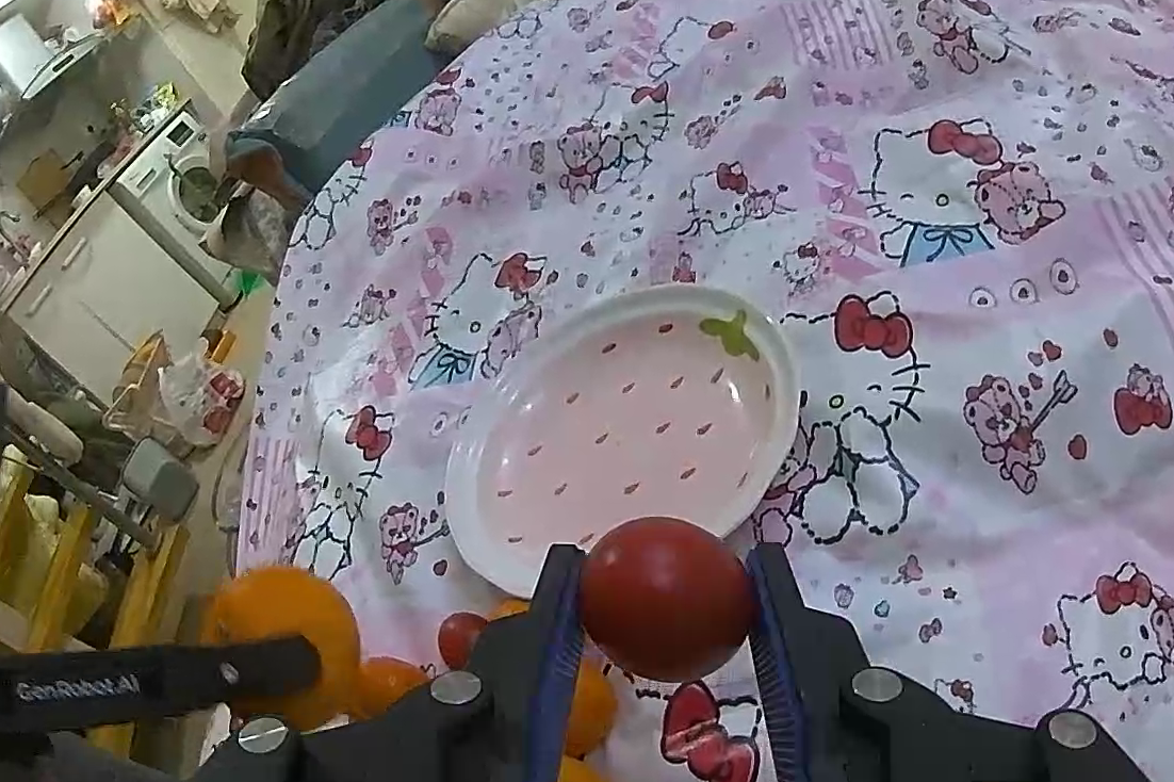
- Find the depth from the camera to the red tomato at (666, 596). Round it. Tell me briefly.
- Roughly 10 cm from the viewpoint.
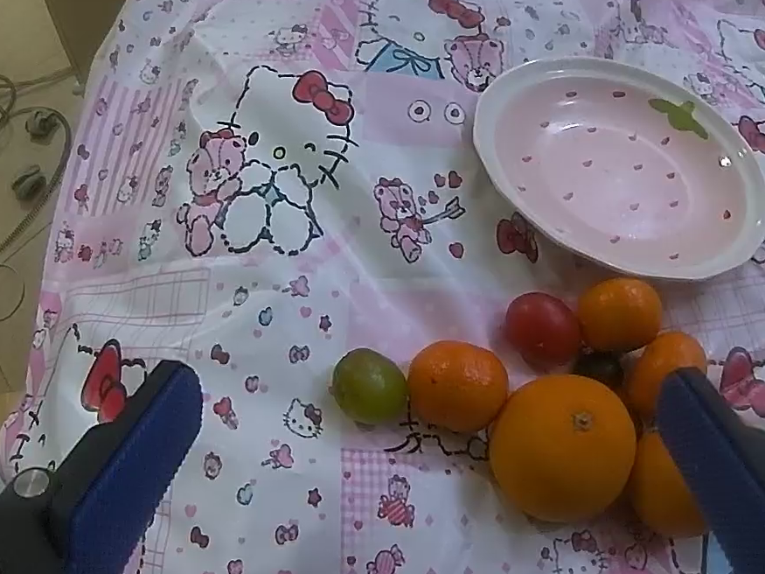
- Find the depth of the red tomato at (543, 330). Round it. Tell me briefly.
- Roughly 24 cm from the viewpoint.
